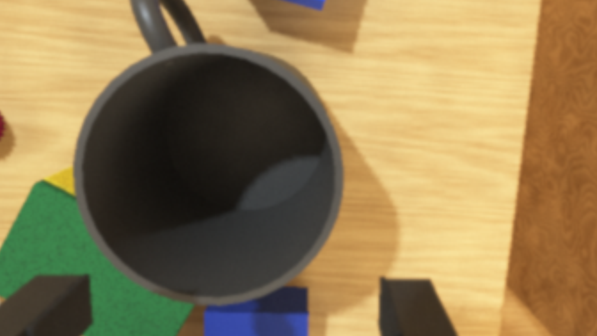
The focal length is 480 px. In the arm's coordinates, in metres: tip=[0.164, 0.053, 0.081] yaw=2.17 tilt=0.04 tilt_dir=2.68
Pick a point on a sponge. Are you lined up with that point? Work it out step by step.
Sponge: at (71, 251)
Going straight down, the gripper lands at: (271, 173)
Gap right in the picture ≈ -0.094 m
Gap up in the picture ≈ -0.031 m
Picture right, in the arm's axes = (cos(yaw), sin(yaw)) = (cos(2.17), sin(2.17)) = (-0.564, 0.826)
Picture up, in the arm's axes = (-sin(yaw), cos(yaw)) = (-0.826, -0.564)
Move = gap right × picture right + gap up × picture up = -0.094 × (-0.564, 0.826) + (-0.031) × (-0.826, -0.564) = (0.079, -0.060) m
New position = tip + move = (0.164, 0.053) + (0.079, -0.060) = (0.243, -0.007) m
Length of the move = √(0.079² + (-0.060)²) = 0.099 m
Lined up (within 0.02 m)? 0.099 ≥ 0.02, so no
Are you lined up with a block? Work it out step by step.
Block: at (260, 333)
Going straight down, the gripper lands at: (271, 173)
Gap right in the picture ≈ -0.004 m
Gap up in the picture ≈ -0.079 m
Picture right, in the arm's axes = (cos(yaw), sin(yaw)) = (cos(2.17), sin(2.17)) = (-0.564, 0.826)
Picture up, in the arm's axes = (-sin(yaw), cos(yaw)) = (-0.826, -0.564)
Move = gap right × picture right + gap up × picture up = -0.004 × (-0.564, 0.826) + (-0.079) × (-0.826, -0.564) = (0.068, 0.041) m
New position = tip + move = (0.164, 0.053) + (0.068, 0.041) = (0.232, 0.094) m
Length of the move = √(0.068² + 0.041²) = 0.079 m
Lined up (within 0.02 m)? 0.079 ≥ 0.02, so no
